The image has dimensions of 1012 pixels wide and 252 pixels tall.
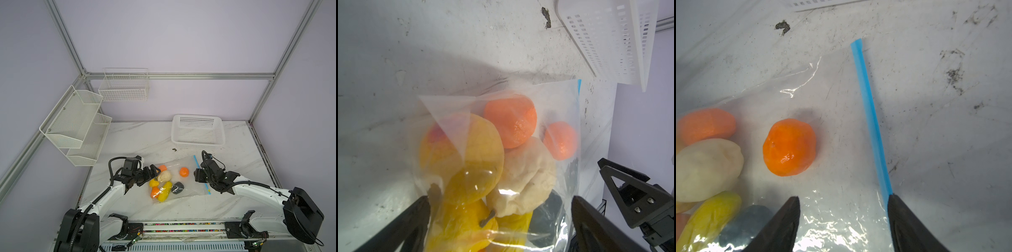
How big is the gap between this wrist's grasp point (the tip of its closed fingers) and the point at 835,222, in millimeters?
87

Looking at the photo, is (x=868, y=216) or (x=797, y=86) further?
(x=797, y=86)

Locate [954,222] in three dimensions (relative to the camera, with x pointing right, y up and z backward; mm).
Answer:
(101, -83, -134)

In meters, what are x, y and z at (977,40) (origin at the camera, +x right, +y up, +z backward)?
(0.139, 0.083, -0.146)

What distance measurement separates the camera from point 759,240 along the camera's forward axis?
6.1 centimetres

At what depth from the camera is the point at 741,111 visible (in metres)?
0.225

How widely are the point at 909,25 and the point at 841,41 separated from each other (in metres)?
0.085

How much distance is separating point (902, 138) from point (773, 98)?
7.22 inches

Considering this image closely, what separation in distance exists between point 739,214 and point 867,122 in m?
0.185

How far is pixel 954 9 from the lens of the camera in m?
0.156

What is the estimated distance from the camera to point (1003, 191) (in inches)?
5.01

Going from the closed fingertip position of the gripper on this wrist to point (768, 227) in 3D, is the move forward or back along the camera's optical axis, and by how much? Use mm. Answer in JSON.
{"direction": "back", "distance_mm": 28}

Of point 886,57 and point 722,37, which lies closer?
point 886,57

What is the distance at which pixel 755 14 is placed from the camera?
24.8cm

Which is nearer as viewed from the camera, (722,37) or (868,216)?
(868,216)

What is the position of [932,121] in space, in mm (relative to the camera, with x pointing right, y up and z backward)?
(92, 5, -149)

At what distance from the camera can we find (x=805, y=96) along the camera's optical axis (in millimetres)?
195

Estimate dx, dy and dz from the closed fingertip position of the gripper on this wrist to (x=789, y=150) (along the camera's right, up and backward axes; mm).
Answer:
(-53, 25, -49)

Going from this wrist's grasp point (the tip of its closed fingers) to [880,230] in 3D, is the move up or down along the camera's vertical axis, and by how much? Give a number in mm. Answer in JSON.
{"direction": "down", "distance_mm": 53}

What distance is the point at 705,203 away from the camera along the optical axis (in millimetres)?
168

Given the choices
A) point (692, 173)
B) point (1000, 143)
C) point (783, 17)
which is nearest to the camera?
point (1000, 143)

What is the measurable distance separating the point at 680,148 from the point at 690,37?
0.272m

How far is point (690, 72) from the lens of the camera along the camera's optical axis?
28.0 centimetres

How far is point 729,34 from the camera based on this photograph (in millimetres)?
261

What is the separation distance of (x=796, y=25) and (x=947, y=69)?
218 mm

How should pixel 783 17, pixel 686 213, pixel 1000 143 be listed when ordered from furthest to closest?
pixel 783 17 > pixel 686 213 > pixel 1000 143

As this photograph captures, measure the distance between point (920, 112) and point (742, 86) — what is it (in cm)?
26.7
